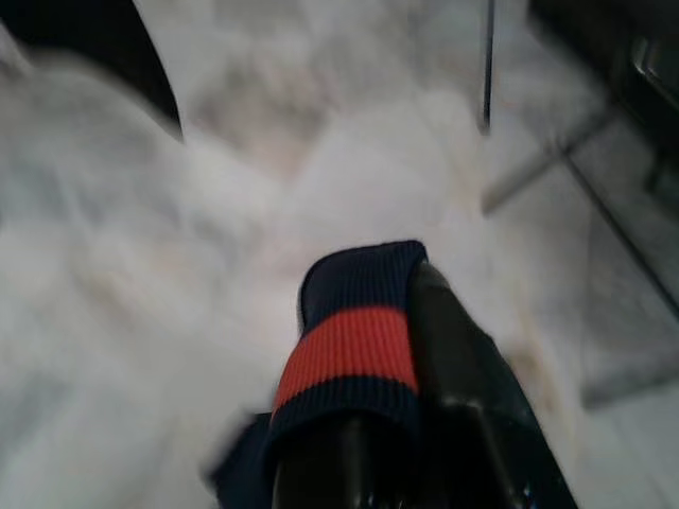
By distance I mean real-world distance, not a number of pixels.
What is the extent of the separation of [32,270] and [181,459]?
1.527 feet

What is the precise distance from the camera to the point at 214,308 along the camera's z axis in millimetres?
776

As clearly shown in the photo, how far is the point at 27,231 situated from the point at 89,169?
17.1 centimetres

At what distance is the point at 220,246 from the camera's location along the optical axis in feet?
2.735

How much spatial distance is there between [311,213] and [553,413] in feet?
1.910

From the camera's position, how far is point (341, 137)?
99.5 centimetres

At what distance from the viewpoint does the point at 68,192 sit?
865 millimetres

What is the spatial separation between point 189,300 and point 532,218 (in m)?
0.726

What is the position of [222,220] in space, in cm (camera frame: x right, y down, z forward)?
(-23.8, -5.7, 86.1)

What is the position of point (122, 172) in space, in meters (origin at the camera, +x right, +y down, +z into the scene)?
(-0.459, -0.160, 0.897)

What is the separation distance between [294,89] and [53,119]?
55.1 cm

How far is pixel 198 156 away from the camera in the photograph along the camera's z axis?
36.81 inches

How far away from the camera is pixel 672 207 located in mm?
941

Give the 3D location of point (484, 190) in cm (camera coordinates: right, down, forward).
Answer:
(31.9, -12.9, 95.0)

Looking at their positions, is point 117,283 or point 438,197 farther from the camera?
point 438,197

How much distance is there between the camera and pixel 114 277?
795mm

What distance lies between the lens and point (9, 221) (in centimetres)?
83.0

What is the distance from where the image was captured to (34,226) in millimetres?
829

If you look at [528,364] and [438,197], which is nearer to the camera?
[528,364]

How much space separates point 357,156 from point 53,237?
0.638m
